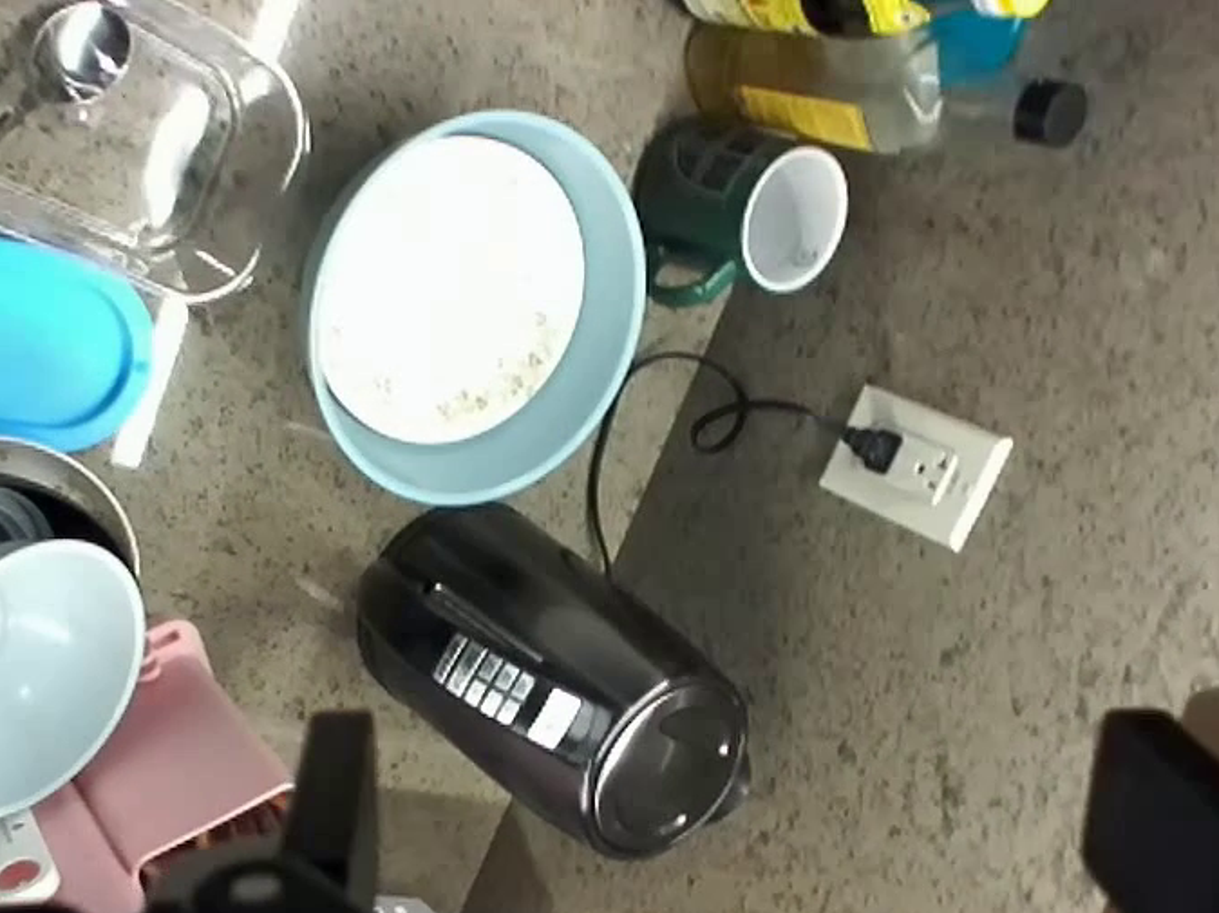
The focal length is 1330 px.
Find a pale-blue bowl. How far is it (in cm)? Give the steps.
Position in the image: (467, 472)
Edges: (455, 118), (495, 499)
Span in pixels = √((495 − 455)² + (499 − 118)²) = 383 px
True span ≈ 21.3 cm
Depth = focal length × true span ÷ span in pixels = 1330 × 21.3 ÷ 383 = 74.0 cm
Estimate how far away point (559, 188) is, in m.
0.768
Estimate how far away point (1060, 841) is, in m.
0.711
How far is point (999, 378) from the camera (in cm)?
77.8
